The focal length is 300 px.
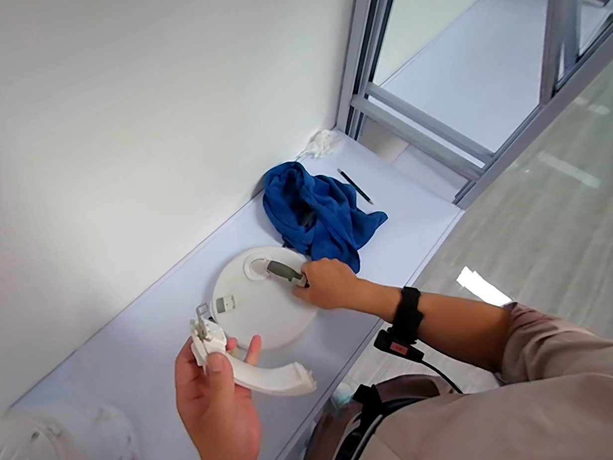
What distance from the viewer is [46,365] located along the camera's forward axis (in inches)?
20.27

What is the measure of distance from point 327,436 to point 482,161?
66.2cm

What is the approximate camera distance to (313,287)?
519 mm

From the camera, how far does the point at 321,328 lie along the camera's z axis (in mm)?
571

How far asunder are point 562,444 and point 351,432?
0.31 meters

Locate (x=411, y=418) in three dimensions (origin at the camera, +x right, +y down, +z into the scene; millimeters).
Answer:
(116, 209, 333)

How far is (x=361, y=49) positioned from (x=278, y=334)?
2.071 feet

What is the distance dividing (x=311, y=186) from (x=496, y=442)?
1.725 feet

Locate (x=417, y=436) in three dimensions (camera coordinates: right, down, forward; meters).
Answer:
(0.112, 0.208, 0.302)

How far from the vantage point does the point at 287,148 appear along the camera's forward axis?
0.79 m

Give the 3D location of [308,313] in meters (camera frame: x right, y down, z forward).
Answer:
(0.003, 0.159, 0.572)

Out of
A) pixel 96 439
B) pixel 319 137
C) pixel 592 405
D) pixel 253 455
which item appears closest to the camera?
pixel 592 405

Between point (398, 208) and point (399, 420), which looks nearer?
point (399, 420)

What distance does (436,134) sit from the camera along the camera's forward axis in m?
0.72

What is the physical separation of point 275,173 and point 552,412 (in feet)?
2.06

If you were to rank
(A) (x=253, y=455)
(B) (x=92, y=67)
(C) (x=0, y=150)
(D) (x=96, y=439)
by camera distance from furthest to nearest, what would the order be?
(B) (x=92, y=67)
(C) (x=0, y=150)
(D) (x=96, y=439)
(A) (x=253, y=455)

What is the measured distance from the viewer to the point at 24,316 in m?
0.52

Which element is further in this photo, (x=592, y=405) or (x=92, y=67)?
(x=92, y=67)

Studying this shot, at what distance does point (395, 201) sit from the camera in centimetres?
83.6

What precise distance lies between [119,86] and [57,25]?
0.13 meters

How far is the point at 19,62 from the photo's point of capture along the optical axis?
54.3 cm

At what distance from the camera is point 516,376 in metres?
0.35
